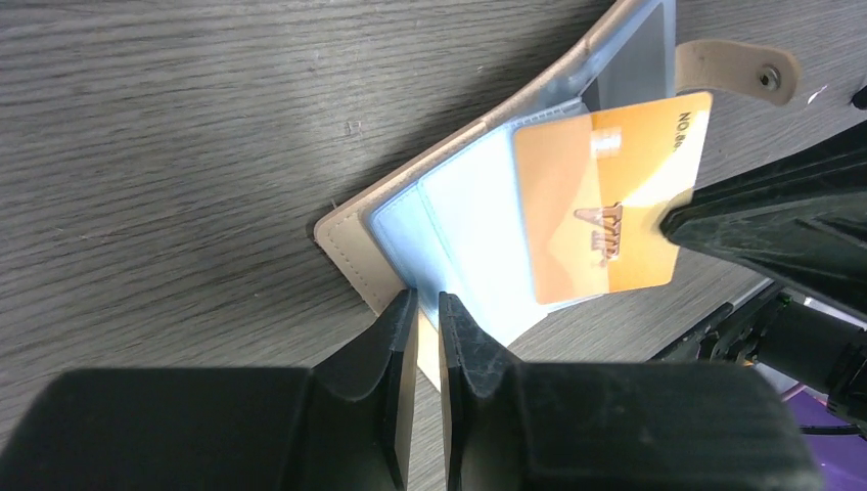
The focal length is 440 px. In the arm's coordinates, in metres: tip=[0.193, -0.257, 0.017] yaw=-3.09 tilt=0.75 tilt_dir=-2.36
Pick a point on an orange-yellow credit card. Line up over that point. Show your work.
Orange-yellow credit card: at (606, 163)
Where the gripper would land: (412, 292)
Gap right in the image: about 0.048 m
Gap up in the image: about 0.047 m
Image right, in the arm's axes = (cos(yaw), sin(yaw)) = (cos(-3.09), sin(-3.09)) = (-0.999, -0.052)
Image up, in the arm's axes = (-sin(yaw), cos(yaw)) = (0.052, -0.999)
Move = gap right * image right + gap up * image up = 0.048 * (-0.999, -0.052) + 0.047 * (0.052, -0.999) = (-0.046, -0.049) m
New position = tip + move = (0.193, -0.257) + (-0.046, -0.049) = (0.147, -0.306) m
Length of the move = sqrt((-0.046)^2 + (-0.049)^2) = 0.067 m
Lined up to begin with (within 0.02 m)? 0.067 >= 0.02, so no
